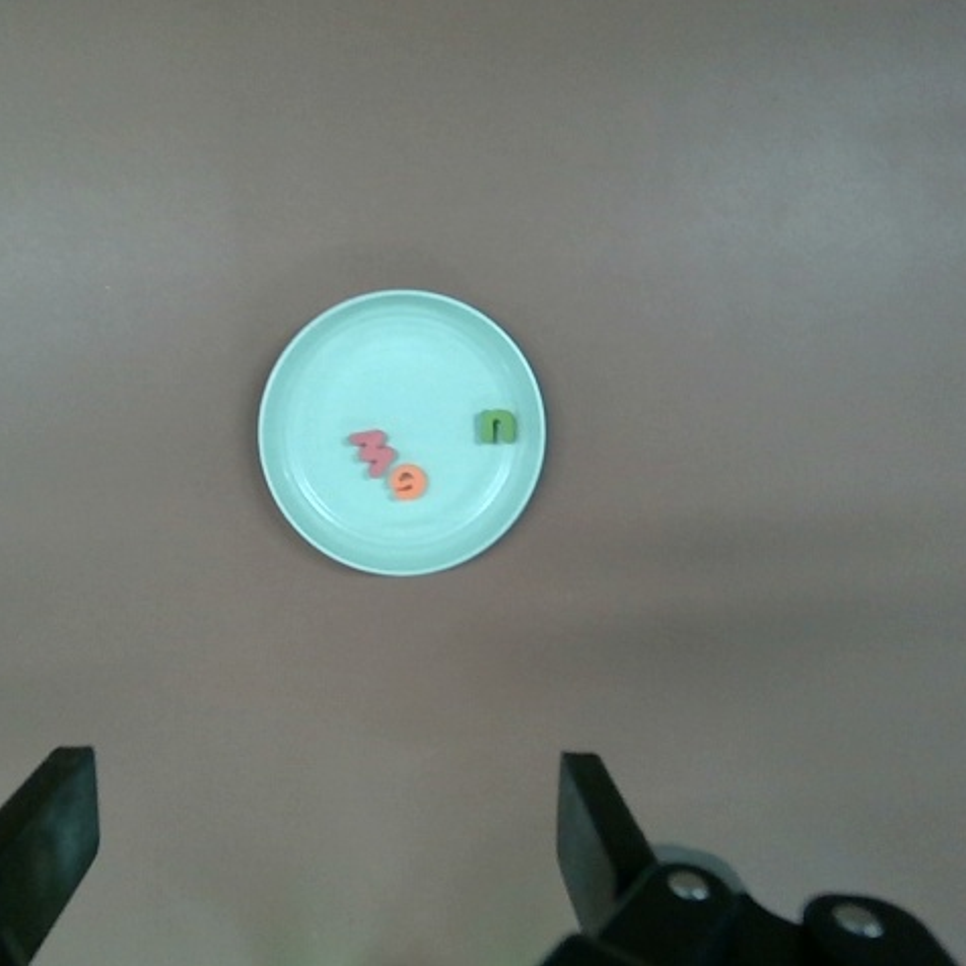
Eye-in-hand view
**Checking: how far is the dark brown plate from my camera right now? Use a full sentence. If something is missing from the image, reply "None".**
None

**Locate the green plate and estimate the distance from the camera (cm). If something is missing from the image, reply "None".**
(339, 380), 55.5 centimetres

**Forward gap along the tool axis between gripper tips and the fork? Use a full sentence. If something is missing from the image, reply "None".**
None

